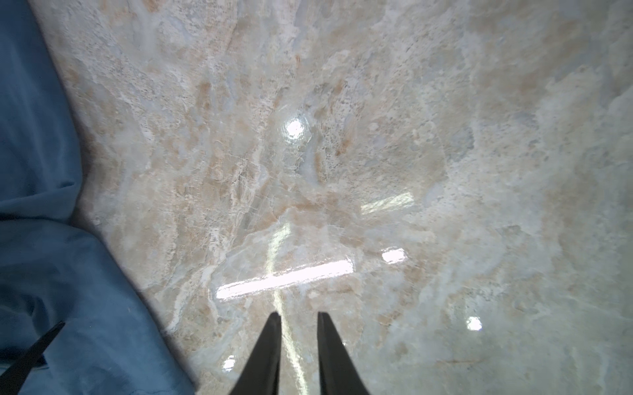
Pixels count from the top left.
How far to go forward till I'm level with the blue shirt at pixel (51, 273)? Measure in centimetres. 7.2
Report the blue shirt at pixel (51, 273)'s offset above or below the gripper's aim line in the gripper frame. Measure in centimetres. 4.5 down
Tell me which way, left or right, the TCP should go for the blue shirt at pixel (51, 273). left
